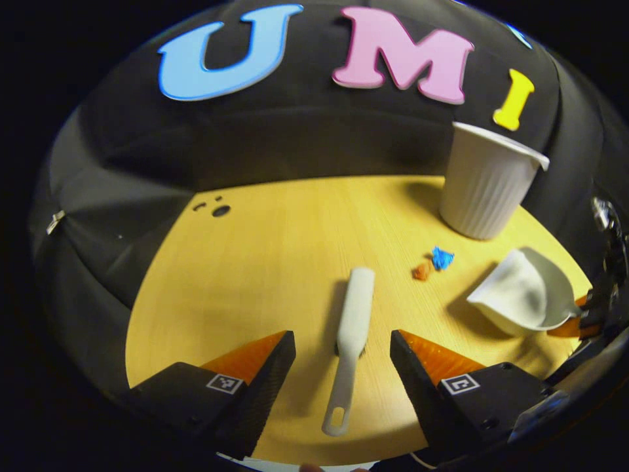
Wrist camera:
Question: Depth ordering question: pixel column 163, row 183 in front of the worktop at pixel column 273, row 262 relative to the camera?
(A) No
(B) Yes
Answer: (A) No

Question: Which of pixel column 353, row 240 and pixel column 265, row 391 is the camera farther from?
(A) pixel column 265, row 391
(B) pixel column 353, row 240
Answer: (B) pixel column 353, row 240

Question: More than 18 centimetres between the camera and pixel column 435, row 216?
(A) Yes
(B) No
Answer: (A) Yes

